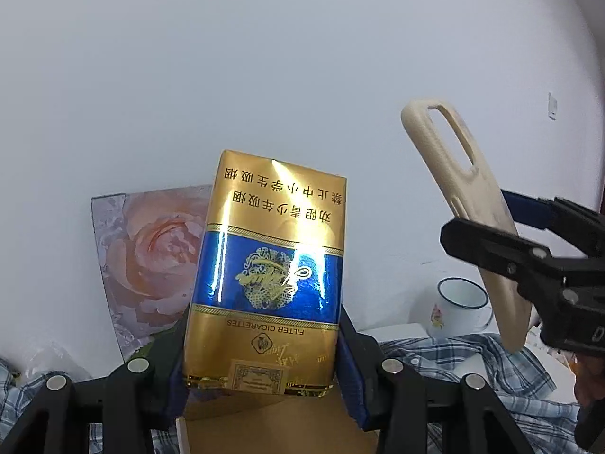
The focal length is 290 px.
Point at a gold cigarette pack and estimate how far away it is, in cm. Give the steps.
Location: (266, 300)
Endpoints: (198, 267), (340, 283)
Size in pixels = sqrt((340 - 198)^2 + (283 - 267)^2) = 143 px
Actual size ≈ 4.8 cm
Distance from the camera = focal length * actual size / size in pixels = 290 * 4.8 / 143 = 9.7 cm
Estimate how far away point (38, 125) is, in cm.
23.7
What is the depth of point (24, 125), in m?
0.230
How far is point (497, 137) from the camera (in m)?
0.474
